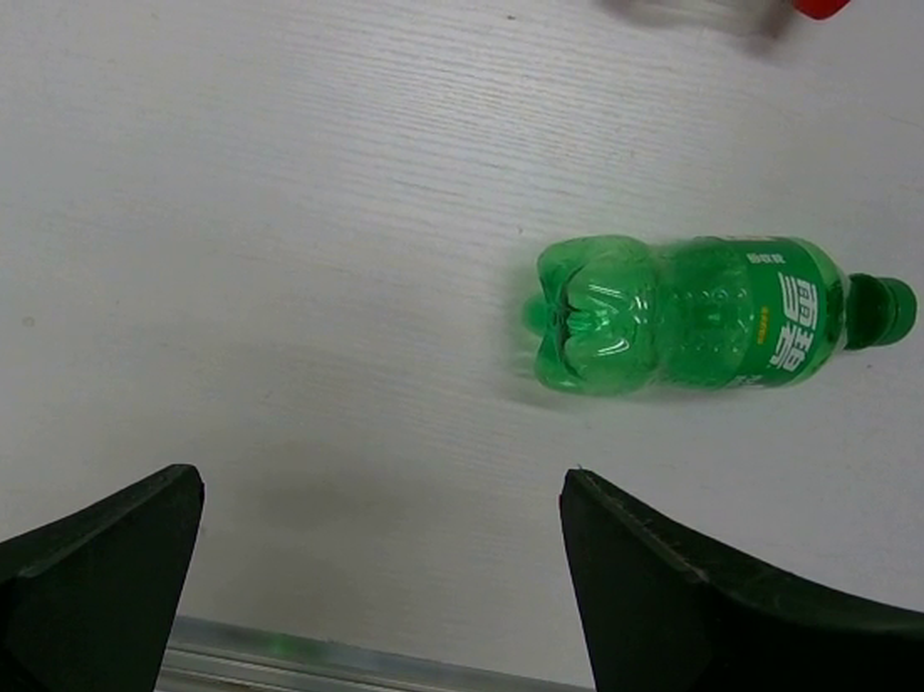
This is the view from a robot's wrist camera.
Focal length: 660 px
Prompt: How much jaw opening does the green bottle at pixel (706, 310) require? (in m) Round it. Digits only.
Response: 0.06

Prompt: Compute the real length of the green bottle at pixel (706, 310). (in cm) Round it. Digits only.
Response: 16

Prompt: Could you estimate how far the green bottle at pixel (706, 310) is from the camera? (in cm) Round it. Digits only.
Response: 23

